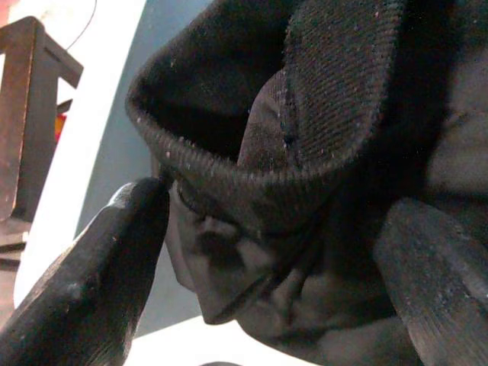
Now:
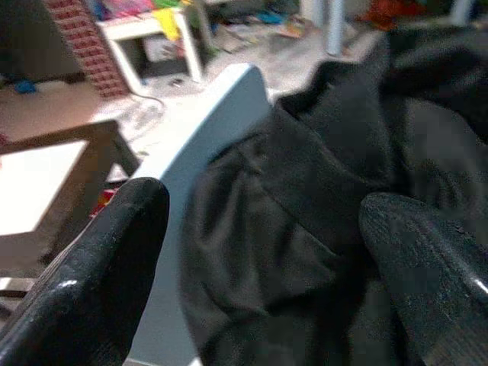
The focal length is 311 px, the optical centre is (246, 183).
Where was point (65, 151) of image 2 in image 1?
out of view
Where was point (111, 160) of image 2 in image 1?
[53, 76]
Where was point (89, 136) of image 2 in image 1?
[6, 44]
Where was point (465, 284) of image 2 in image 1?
on the gripper
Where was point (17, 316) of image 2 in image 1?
on the gripper
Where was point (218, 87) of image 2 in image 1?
out of view
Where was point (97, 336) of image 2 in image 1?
on the gripper
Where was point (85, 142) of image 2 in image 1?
[6, 57]
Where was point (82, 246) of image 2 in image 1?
on the gripper
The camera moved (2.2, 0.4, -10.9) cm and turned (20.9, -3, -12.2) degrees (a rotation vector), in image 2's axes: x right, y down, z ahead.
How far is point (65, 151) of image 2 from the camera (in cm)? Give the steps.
Match in image 1: out of view, so can't triangulate
Estimated depth ≈ 76.9 cm
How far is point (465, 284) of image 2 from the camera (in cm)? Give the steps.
Match in image 1: it moves with the camera, so can't triangulate
Estimated depth ≈ 5.8 cm
